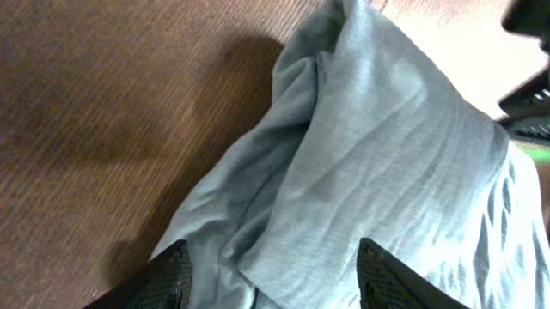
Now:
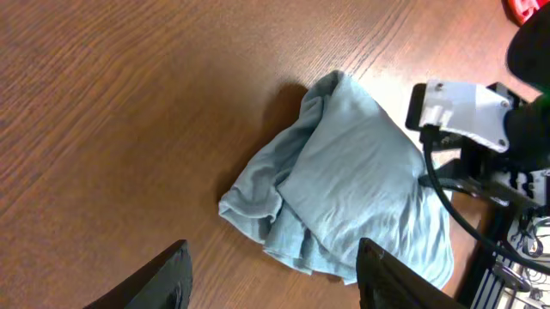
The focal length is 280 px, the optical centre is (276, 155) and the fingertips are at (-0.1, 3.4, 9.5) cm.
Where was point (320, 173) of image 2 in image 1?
[327, 227]
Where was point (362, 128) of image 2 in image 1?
[407, 115]
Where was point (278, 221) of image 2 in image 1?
out of view
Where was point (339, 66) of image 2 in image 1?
out of view
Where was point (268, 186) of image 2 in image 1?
[218, 268]
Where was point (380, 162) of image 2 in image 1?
[445, 178]
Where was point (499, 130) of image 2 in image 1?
out of view
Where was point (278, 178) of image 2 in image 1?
[240, 241]
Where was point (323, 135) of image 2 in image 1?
[328, 138]
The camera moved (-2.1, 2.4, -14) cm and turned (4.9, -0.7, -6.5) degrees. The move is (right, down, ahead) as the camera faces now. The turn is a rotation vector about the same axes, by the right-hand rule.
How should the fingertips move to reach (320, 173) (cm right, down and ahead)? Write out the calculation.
Match in image 1: (327, 227)
Lens distortion: small
Corrected for the turn = (327, 227) rotated by (-4.9, 0.7, 6.5) degrees = (322, 259)
Parallax in y = 259 - 173 = 86 px
Pixels from centre = 259 - 155 = 104 px
Depth = (focal length * move down - pixels from centre * move ahead) / parallax = (280 * 2.4 - 104 * (-14)) / 86 = (672 - (-1456)) / 86 = 2128 / 86 = 24.7 cm
Right of the camera = (x - centre x) * depth / focal length = (320 - 276) * 24.7 / 280 = 3.9 cm
Down from the camera = (y - centre y) * depth / focal length = (173 - 155) * 24.7 / 280 = 1.6 cm
Offset = (right, down, depth) - fingertips = (3.9, 1.6, 24.7) - (-0.1, 3.4, 9.5) = (4.0, -1.8, 15.2) cm
Between the fingers? no
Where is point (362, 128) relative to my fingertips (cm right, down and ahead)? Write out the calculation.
Match in image 1: (407, 115)
Lens distortion: small
Corrected for the turn = (407, 115) rotated by (-4.9, 0.7, 6.5) degrees = (413, 154)
Parallax in x = 413 - 362 = 51 px
Pixels from centre = 413 - 276 = 137 px
Depth = (focal length * move right - pixels from centre * move ahead) / parallax = (280 * (-2.1) - 137 * (-14)) / 51 = (-588 - (-1918)) / 51 = 1330 / 51 = 26.1 cm
Right of the camera = (x - centre x) * depth / focal length = (362 - 276) * 26.1 / 280 = 8.0 cm
Down from the camera = (y - centre y) * depth / focal length = (128 - 155) * 26.1 / 280 = -2.5 cm
Offset = (right, down, depth) - fingertips = (8.0, -2.5, 26.1) - (-0.1, 3.4, 9.5) = (8.1, -5.9, 16.6) cm
Between the fingers? no
